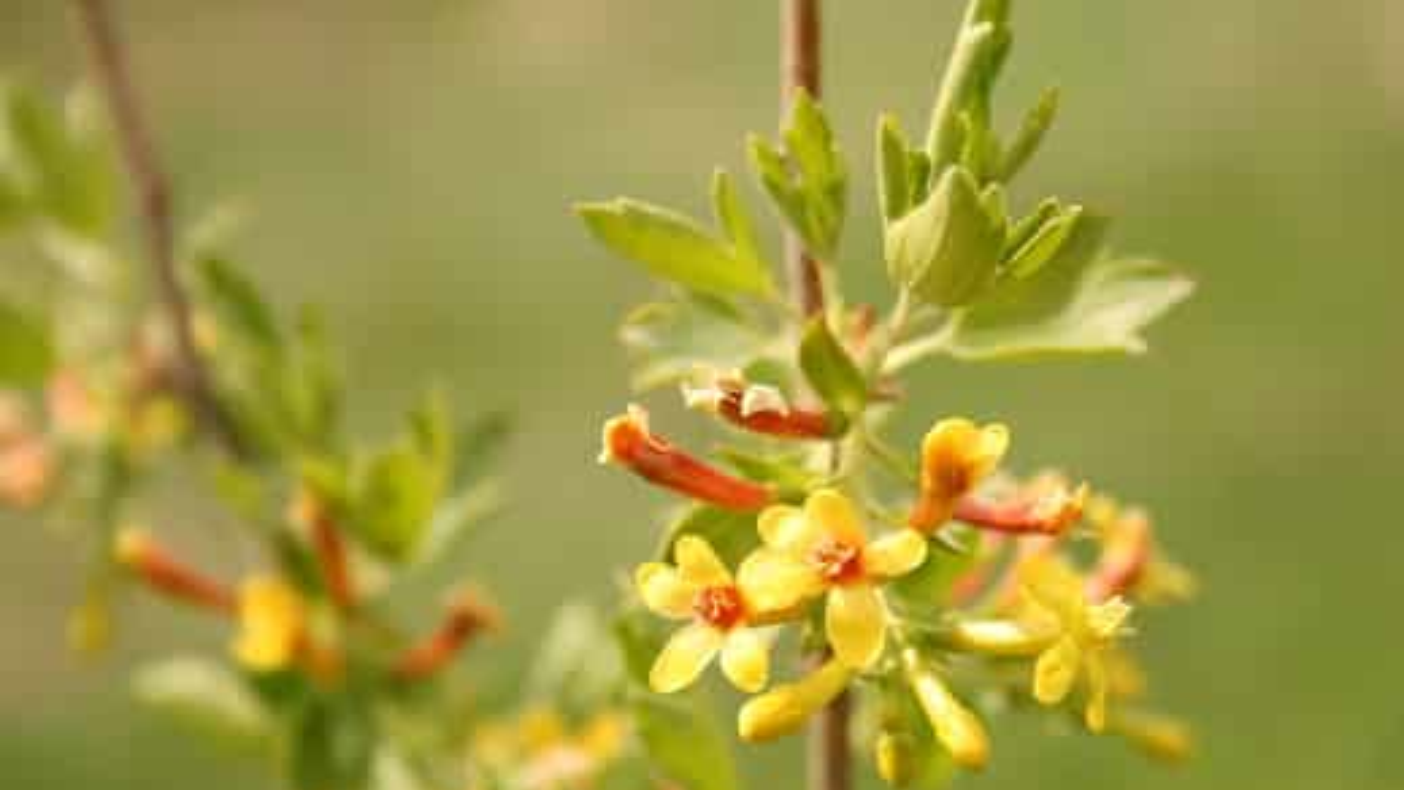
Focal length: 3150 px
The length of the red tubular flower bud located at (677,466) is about 13 mm.
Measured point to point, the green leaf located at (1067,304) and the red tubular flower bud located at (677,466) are 34 mm apart.
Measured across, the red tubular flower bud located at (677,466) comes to 3 mm.
